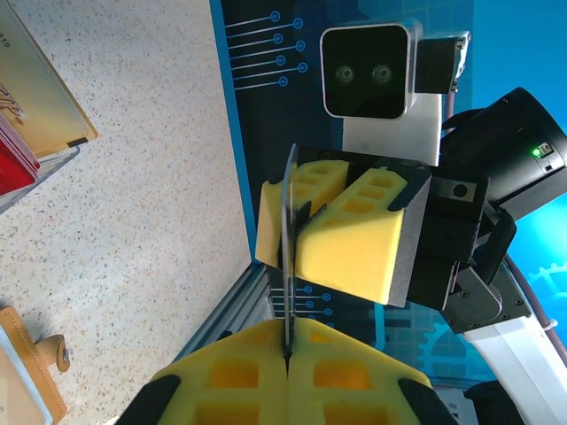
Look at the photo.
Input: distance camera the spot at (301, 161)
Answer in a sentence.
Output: The estimated depth of the spot at (301, 161) from the camera is 16.9 cm.
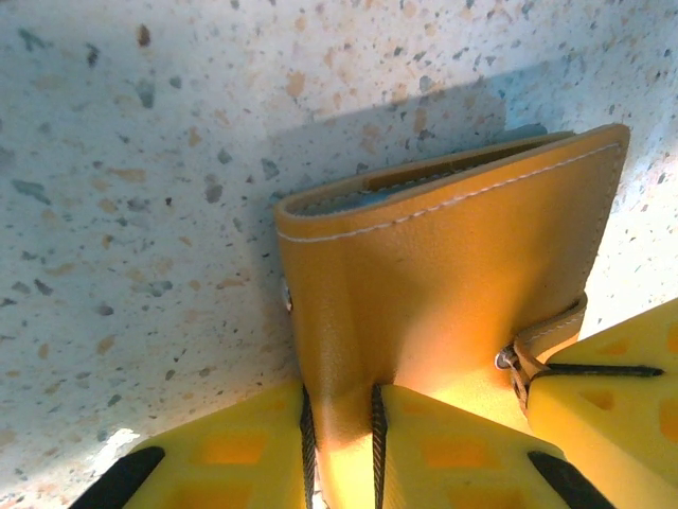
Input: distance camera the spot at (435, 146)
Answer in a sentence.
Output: The estimated depth of the spot at (435, 146) from the camera is 8.3 cm.
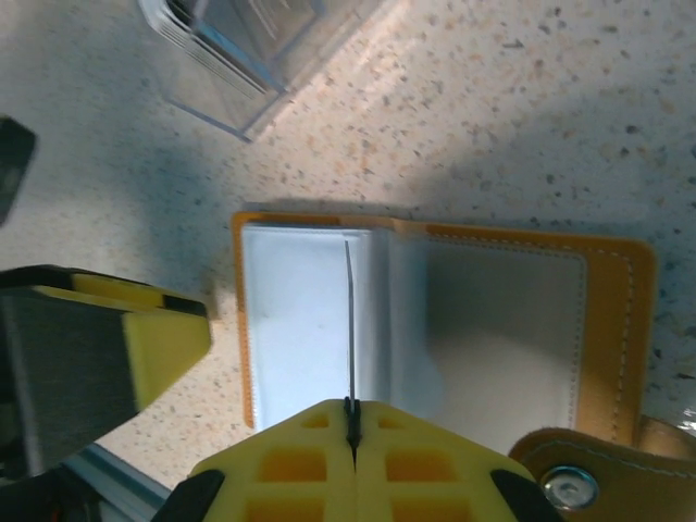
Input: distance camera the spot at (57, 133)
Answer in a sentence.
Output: The estimated depth of the spot at (57, 133) from the camera is 30.6 cm.
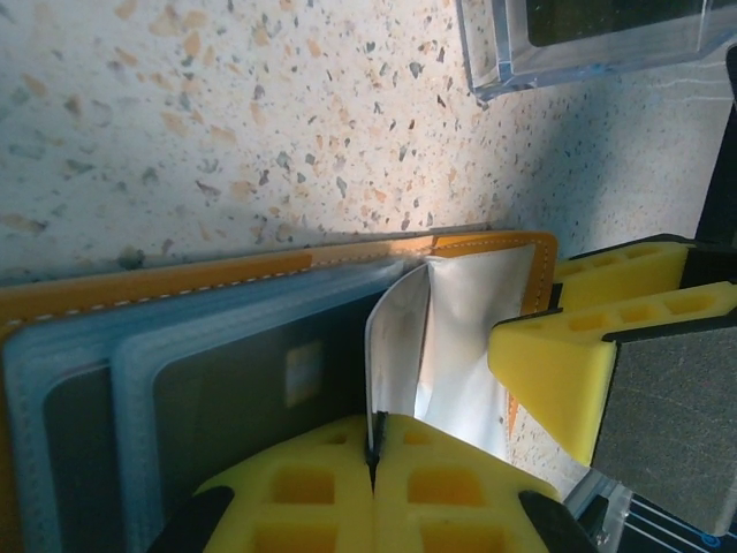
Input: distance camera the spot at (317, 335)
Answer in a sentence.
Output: The estimated depth of the spot at (317, 335) from the camera is 8.7 cm.
